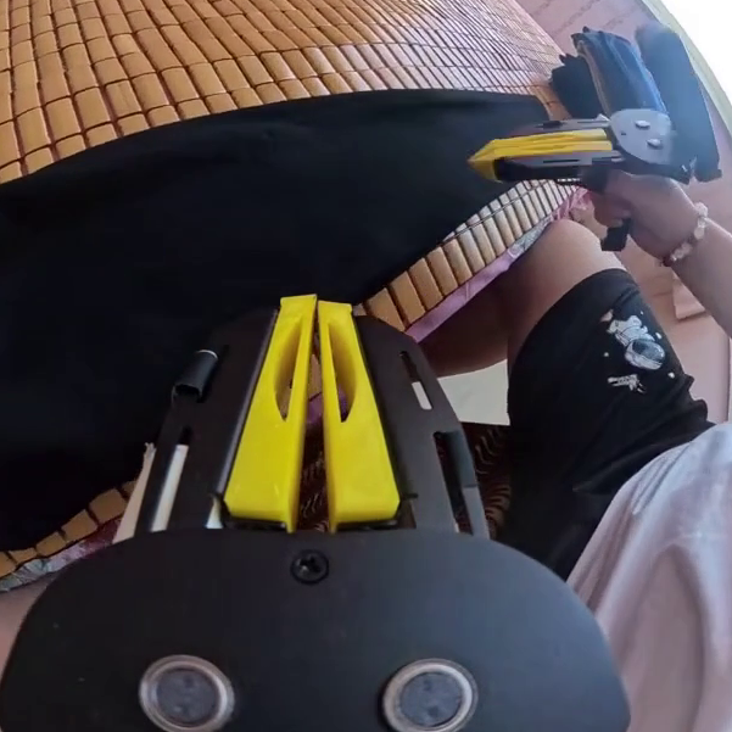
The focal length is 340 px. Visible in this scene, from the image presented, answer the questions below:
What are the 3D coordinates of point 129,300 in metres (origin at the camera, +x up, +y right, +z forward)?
(0.033, -0.134, 0.163)

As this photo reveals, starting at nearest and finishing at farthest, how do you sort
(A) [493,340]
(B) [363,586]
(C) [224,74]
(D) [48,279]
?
(B) [363,586] → (D) [48,279] → (C) [224,74] → (A) [493,340]

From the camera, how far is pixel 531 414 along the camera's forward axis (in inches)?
13.02

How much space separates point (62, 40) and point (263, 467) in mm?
382

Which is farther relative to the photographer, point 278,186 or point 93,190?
point 278,186

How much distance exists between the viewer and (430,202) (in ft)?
0.924

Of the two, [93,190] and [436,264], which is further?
[436,264]

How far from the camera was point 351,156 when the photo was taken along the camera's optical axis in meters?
0.245

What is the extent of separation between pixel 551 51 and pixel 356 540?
46.11 inches

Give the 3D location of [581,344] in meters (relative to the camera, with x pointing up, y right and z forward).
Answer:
(0.013, 0.219, 0.316)

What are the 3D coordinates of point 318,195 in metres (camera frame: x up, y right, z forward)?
(0.123, -0.033, 0.227)

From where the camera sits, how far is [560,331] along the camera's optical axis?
1.109 feet

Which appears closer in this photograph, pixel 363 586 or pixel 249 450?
pixel 363 586

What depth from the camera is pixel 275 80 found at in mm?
225

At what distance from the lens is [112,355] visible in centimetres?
15.8

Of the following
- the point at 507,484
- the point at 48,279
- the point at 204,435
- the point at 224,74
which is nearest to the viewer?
the point at 204,435

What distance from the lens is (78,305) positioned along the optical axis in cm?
14.8

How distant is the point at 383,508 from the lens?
6.8 centimetres

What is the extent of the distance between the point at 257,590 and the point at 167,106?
0.291 meters

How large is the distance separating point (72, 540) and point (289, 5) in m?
0.533

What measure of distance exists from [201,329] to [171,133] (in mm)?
146

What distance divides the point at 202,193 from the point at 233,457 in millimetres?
190

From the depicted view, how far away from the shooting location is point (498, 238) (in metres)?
0.333
